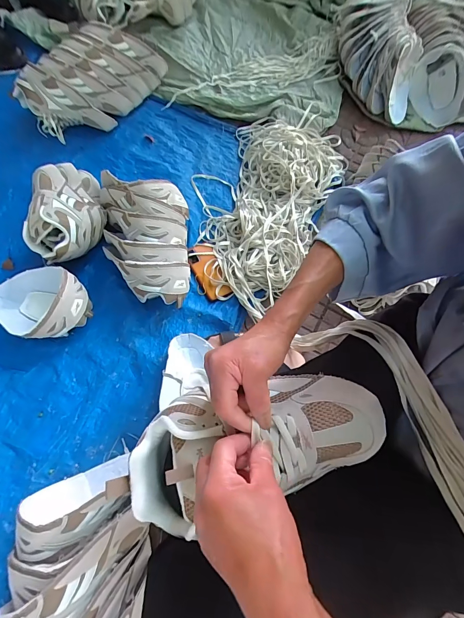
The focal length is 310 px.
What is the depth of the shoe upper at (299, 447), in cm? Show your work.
Edge pixels: (132, 510), (378, 399)
Physical size ≈ 26.1 cm
Size in pixels = √((378 - 132)² + (510 - 399)²) = 270 px
Depth = focal length · physical size / size in pixels = 310 · 26.1 / 270 = 30.0 cm
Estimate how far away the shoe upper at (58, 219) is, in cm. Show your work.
Edge pixels: (63, 162), (62, 262)
Physical size ≈ 24.3 cm
Size in pixels = √((63 - 62)² + (262 - 162)²) = 100 px
Depth = focal length · physical size / size in pixels = 310 · 24.3 / 100 = 75.3 cm
